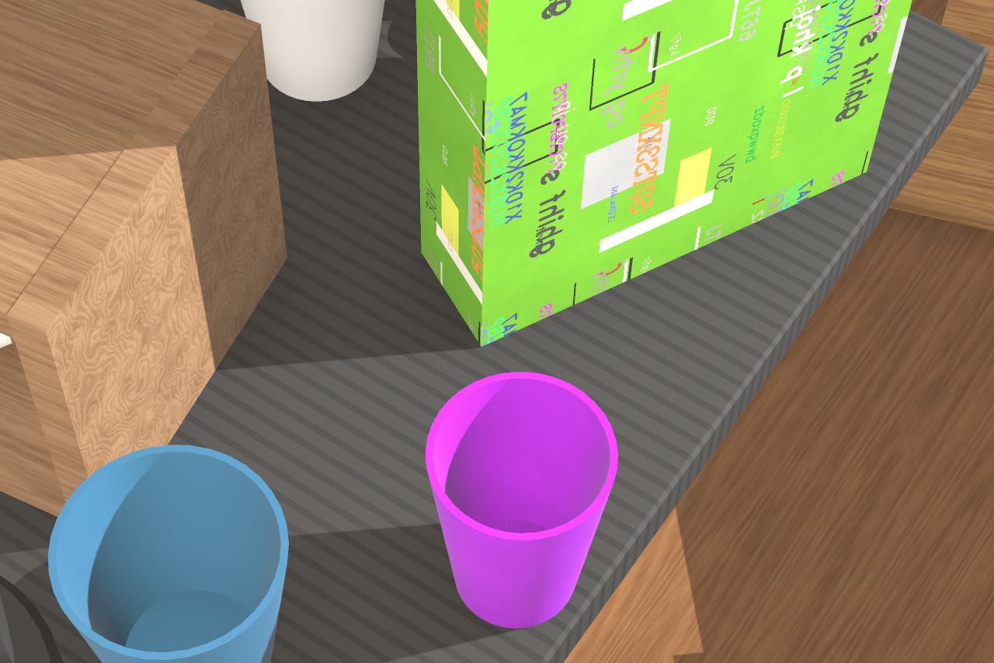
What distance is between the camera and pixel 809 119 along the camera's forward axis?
97.9 cm

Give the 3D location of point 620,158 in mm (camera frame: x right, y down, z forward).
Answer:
(52, -72, 924)

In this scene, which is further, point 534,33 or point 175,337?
point 175,337

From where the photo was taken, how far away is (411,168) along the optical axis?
3.426 ft

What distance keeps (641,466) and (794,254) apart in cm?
13.5

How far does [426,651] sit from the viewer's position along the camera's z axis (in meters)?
0.912

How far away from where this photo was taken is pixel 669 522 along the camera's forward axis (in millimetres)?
1880

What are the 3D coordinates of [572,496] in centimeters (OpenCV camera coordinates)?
(3.1, 6.8, 90.6)

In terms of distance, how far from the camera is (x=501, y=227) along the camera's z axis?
0.919 metres

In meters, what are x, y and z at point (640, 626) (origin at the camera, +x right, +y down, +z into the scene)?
(0.119, 0.244, 1.827)

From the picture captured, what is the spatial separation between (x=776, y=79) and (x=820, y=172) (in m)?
0.097

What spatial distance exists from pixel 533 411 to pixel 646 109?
13.3cm

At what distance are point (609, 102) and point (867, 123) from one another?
0.573 feet

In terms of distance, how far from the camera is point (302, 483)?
95.3 centimetres

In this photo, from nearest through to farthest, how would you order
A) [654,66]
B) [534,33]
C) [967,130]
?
[534,33], [654,66], [967,130]

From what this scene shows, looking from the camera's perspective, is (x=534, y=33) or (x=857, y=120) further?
(x=857, y=120)

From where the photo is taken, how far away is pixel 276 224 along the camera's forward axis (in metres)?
0.985

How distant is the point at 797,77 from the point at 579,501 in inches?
8.12

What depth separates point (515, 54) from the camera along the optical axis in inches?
32.55

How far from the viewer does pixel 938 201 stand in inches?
79.89

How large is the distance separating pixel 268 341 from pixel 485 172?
0.163 m

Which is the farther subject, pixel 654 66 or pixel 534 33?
pixel 654 66

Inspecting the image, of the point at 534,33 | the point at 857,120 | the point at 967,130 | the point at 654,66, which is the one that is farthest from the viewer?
the point at 967,130
